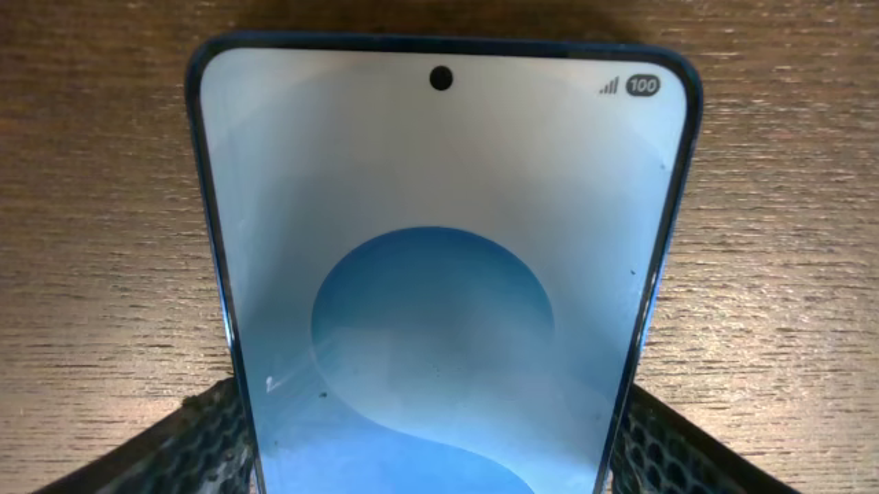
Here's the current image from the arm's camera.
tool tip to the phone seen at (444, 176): 5.3cm
